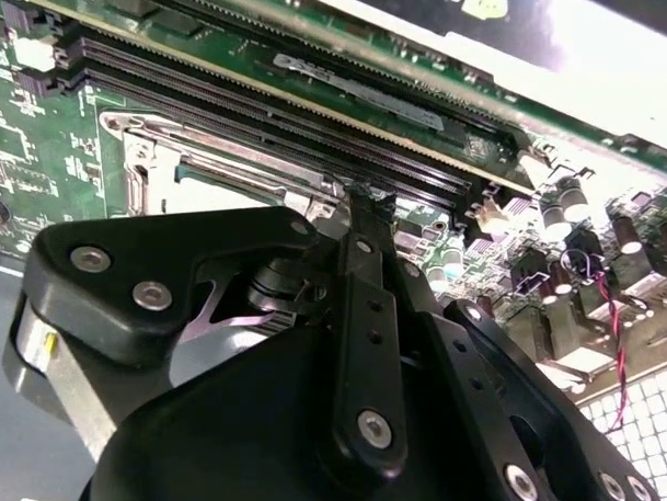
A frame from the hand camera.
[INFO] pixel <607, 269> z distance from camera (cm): 16.9
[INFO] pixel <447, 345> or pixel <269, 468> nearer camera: pixel <269, 468>
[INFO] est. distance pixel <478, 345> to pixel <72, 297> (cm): 9.0
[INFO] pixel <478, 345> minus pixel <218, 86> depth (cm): -2.2
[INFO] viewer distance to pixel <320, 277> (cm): 11.3
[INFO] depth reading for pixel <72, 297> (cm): 6.6
